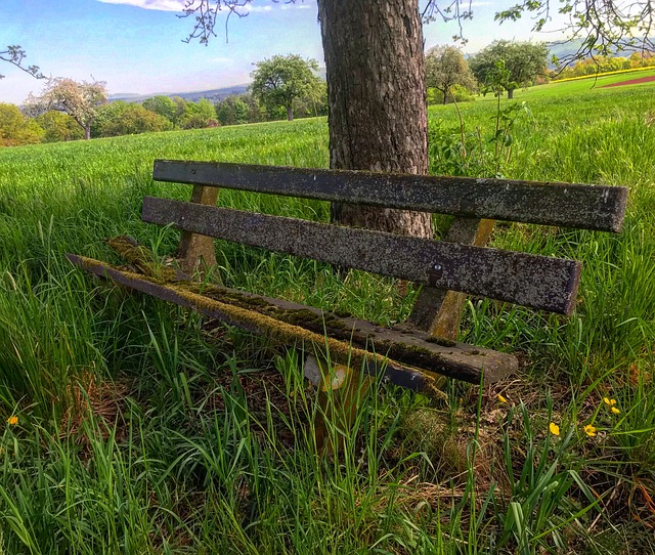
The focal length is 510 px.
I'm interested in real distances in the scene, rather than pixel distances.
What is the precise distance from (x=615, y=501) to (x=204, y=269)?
262 centimetres

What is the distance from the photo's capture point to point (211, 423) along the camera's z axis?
2135 millimetres

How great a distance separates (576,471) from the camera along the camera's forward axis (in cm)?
169

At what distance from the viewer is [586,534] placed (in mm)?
1595

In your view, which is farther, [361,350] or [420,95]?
[420,95]

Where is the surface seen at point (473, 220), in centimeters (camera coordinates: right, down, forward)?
(57, -22, 202)

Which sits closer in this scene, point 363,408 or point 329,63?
point 363,408

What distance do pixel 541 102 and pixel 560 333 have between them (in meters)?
23.3

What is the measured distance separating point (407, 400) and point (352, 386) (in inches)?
15.9

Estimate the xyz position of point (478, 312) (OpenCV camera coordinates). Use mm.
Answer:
(789, 184, 2678)

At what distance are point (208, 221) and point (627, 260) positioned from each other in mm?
2318

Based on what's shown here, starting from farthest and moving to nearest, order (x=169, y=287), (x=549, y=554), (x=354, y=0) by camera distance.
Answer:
1. (x=354, y=0)
2. (x=169, y=287)
3. (x=549, y=554)

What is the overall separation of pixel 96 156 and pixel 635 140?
574 inches

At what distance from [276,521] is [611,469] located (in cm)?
122

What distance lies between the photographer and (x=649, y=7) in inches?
167

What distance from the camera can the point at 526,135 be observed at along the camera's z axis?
7648 mm

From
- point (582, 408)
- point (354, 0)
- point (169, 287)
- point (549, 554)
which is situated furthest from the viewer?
point (354, 0)

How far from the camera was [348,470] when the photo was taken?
1.50 m

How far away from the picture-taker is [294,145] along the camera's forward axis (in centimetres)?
857

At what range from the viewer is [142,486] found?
181cm

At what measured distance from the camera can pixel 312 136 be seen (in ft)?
37.0

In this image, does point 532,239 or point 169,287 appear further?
point 532,239

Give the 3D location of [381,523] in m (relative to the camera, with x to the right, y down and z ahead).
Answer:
(0.16, 0.75, 1.56)
